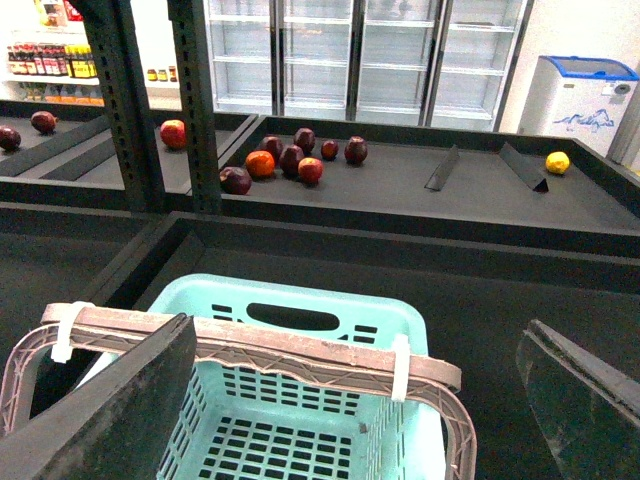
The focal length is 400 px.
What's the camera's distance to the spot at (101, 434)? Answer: 67 millimetres
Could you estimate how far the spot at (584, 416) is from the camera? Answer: 78 millimetres
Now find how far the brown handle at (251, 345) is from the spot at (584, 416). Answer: 195 millimetres
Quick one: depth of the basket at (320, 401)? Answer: 502 millimetres
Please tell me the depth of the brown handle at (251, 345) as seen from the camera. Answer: 246 millimetres
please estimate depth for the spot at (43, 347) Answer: 252 millimetres
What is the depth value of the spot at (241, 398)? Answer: 522 millimetres
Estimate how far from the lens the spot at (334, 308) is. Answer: 446 millimetres
